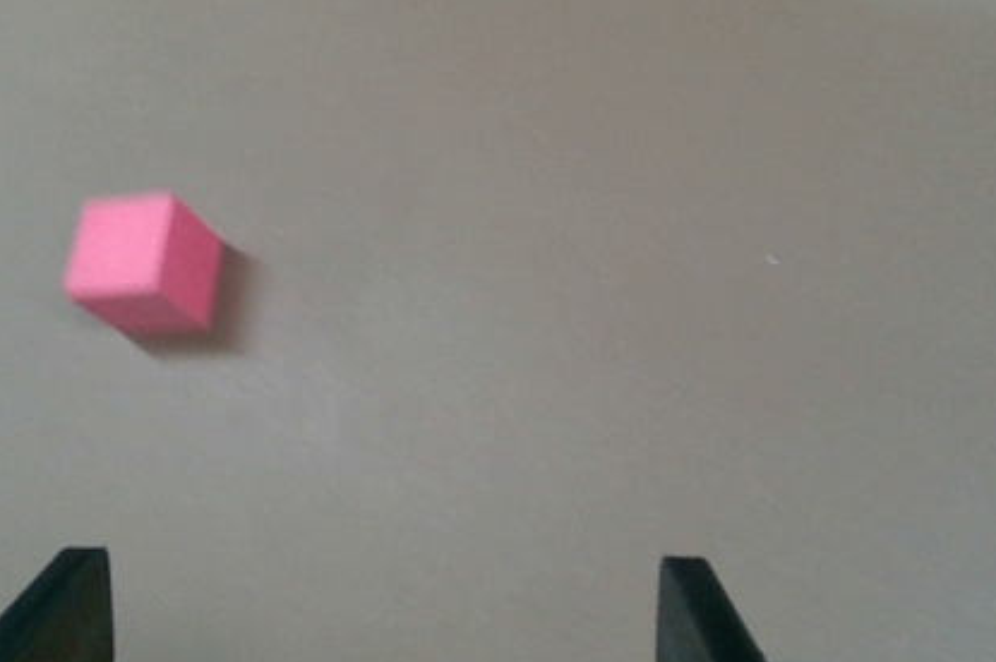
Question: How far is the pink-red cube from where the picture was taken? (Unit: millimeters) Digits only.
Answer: 509

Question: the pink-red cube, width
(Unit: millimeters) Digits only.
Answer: 85

